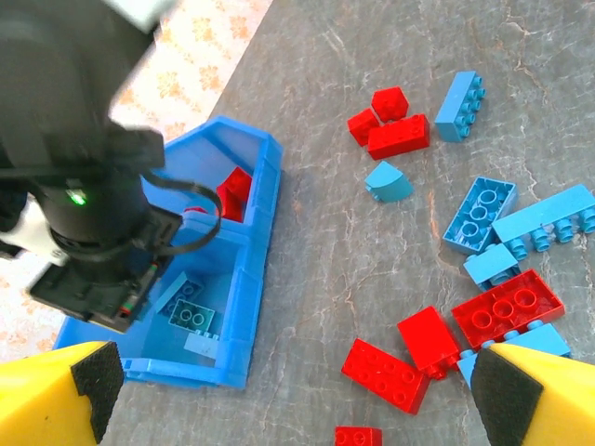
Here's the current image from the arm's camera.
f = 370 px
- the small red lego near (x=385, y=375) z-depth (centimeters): 28.3
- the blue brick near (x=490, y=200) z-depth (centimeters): 30.5
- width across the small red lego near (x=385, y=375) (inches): 1.2
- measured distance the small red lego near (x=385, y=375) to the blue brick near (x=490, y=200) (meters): 0.169
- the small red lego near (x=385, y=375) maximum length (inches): 2.5
